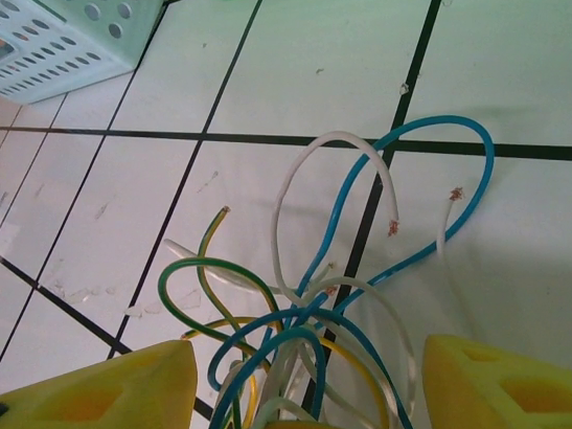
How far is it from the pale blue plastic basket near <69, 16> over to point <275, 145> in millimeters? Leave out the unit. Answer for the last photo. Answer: 156
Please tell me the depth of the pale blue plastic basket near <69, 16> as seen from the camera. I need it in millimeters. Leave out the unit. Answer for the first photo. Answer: 229
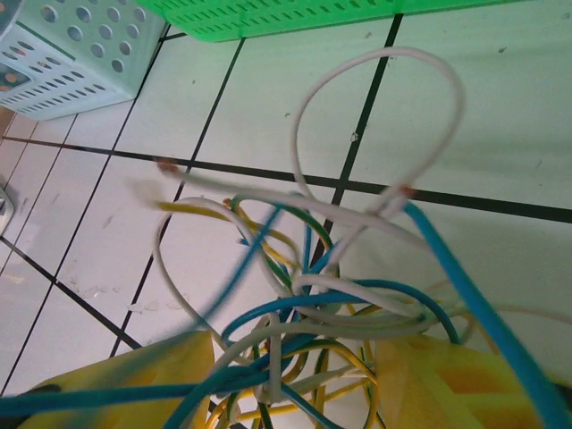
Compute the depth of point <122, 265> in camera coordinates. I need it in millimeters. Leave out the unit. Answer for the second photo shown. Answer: 206
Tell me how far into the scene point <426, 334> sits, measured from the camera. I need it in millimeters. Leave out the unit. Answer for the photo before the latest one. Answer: 105
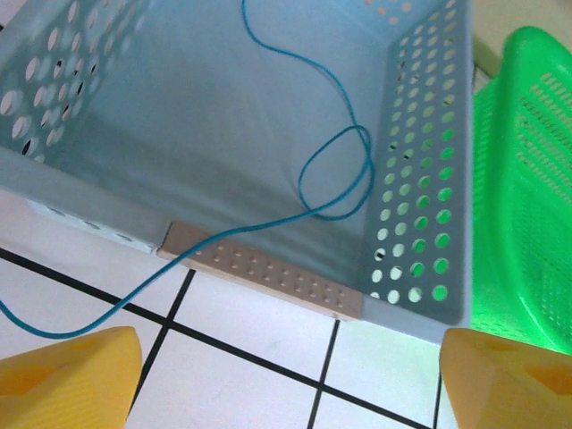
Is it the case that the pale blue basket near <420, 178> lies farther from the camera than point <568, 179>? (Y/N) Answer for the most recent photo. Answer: N
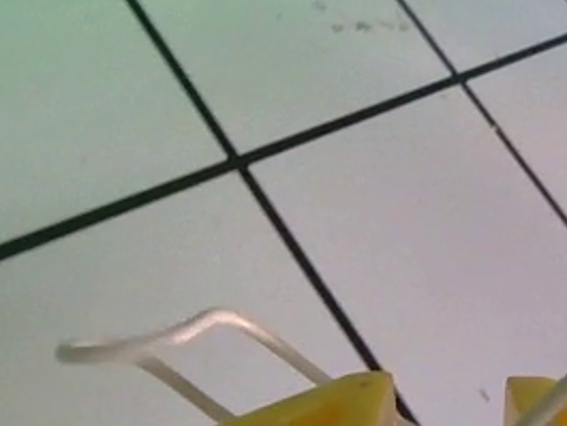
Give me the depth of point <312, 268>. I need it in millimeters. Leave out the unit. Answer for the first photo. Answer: 129
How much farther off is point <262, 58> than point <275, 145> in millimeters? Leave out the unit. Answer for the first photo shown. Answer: 27
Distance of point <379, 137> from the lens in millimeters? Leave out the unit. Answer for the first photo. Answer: 135
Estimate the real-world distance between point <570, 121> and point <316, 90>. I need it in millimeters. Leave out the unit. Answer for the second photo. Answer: 95
